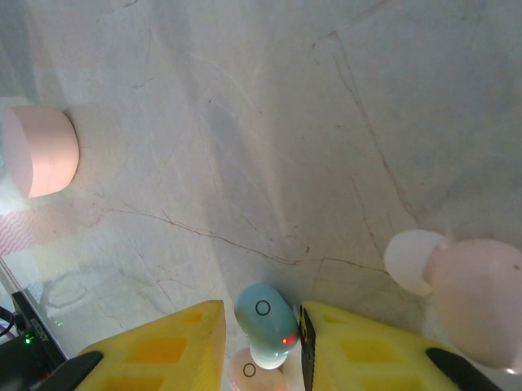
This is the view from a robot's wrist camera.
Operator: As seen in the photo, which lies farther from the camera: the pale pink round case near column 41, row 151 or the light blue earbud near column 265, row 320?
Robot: The farther one is the pale pink round case.
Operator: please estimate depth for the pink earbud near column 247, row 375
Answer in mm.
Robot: That's 101 mm.
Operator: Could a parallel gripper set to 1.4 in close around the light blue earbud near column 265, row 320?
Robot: yes
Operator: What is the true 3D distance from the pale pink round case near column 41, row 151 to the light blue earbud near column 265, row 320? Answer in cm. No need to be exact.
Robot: It's about 14 cm.
